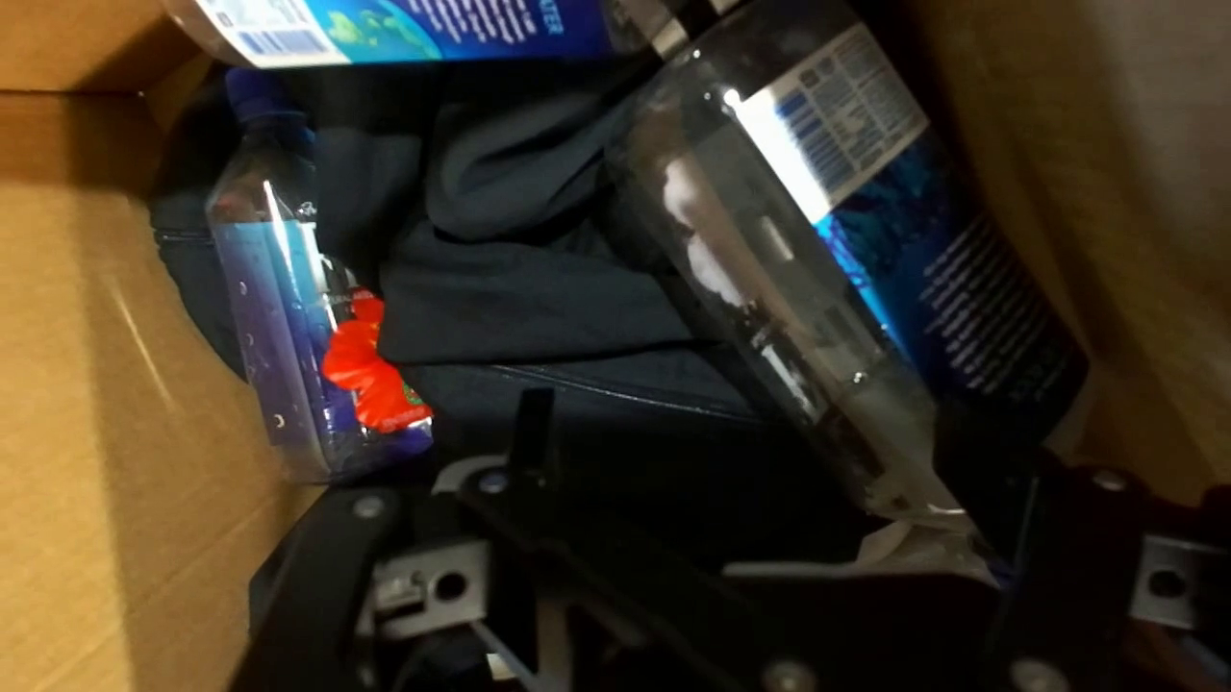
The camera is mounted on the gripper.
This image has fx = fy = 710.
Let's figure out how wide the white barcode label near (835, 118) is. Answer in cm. Roughly 3.0 cm
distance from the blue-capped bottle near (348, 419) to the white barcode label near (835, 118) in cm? Roughly 22.3 cm
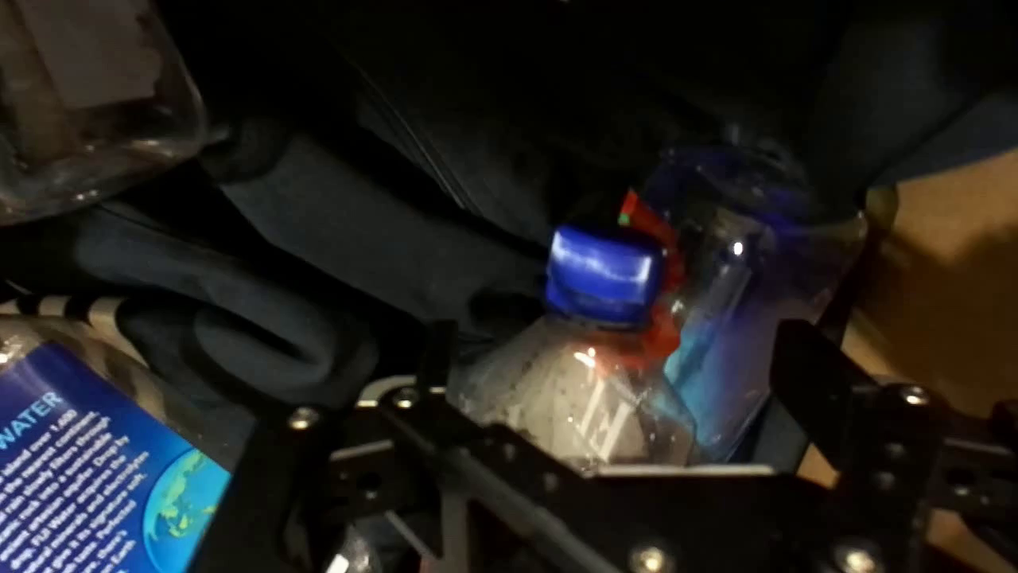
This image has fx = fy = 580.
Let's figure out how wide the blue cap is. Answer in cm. Roughly 3.1 cm
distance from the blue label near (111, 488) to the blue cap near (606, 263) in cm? Roughly 15.2 cm
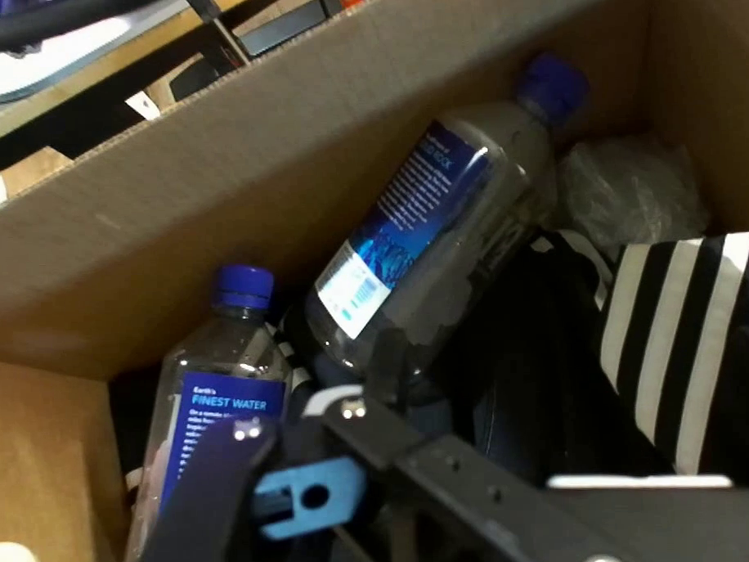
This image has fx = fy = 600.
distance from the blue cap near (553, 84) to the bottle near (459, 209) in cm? Roughly 7.7 cm
